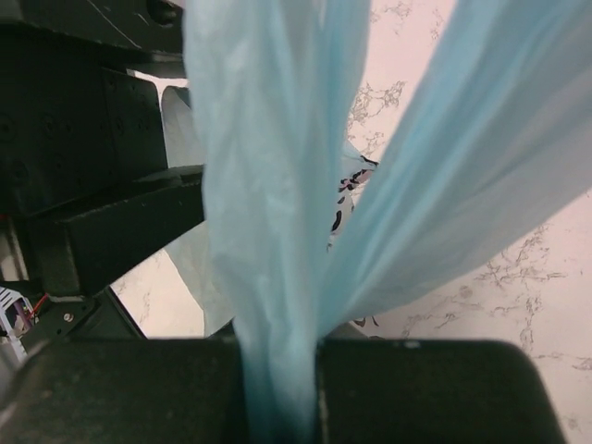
Guess how far the point at (149, 347) is from the lens.
a. 0.034 metres b. 0.019 metres
a. 0.034 metres
Answer this for the image: the point at (117, 167) closer to the camera than the point at (414, 26)?
a. No b. Yes
b. Yes
camera to the point at (27, 370) distance pls
a. 0.033 metres b. 0.007 metres c. 0.015 metres
a. 0.033 metres
How far do you reckon the point at (93, 409) is from the point at (149, 347)?
0.006 metres
